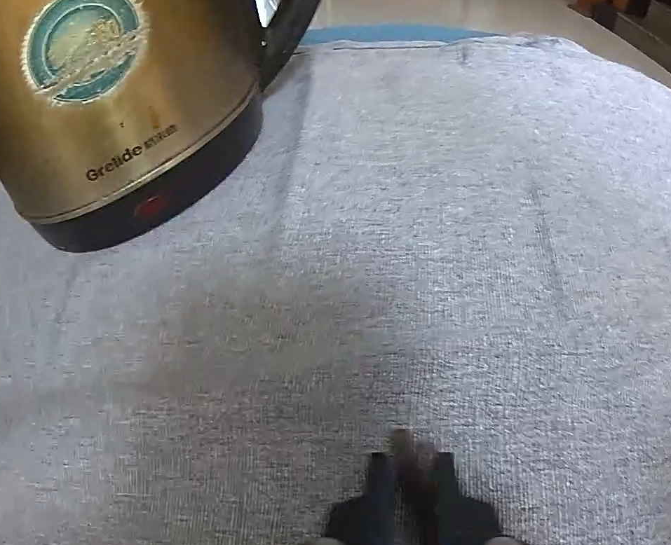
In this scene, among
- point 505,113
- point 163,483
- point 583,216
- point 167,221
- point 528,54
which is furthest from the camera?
point 528,54

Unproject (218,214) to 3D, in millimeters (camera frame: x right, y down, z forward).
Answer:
(-56, -29, 199)

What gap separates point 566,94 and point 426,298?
0.656ft

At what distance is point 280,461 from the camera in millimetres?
126

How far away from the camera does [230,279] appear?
6.83 inches

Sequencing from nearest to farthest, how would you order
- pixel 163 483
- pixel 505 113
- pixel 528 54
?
1. pixel 163 483
2. pixel 505 113
3. pixel 528 54

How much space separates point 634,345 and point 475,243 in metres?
0.077

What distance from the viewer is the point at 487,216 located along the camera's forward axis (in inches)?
7.02

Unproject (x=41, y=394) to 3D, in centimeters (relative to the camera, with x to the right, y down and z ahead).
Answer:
(-13.5, 4.5, 15.4)

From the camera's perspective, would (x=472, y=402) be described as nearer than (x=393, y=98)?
Yes

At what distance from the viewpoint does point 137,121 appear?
0.164 meters

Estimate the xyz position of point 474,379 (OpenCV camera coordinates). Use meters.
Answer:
(0.046, 0.035, 0.135)

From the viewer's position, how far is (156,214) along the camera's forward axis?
0.196 m

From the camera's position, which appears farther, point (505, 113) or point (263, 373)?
point (505, 113)

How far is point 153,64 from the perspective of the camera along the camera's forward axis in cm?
15.5

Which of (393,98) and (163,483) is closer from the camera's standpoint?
(163,483)

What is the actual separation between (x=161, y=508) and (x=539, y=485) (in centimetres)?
12.5

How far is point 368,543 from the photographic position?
0.074 m

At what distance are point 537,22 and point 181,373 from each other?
2.577m

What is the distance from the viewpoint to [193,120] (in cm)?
18.4

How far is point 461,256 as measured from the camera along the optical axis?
166 mm

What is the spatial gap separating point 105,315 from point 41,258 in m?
0.083

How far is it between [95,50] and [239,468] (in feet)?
0.546
